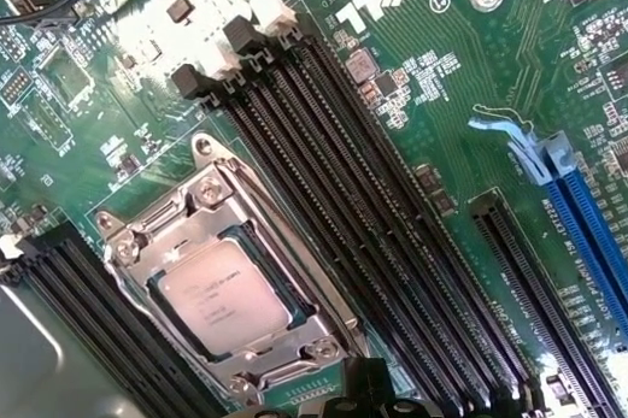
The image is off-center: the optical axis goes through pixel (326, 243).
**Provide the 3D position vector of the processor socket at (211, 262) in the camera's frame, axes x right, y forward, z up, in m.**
(-0.040, 0.166, -0.007)

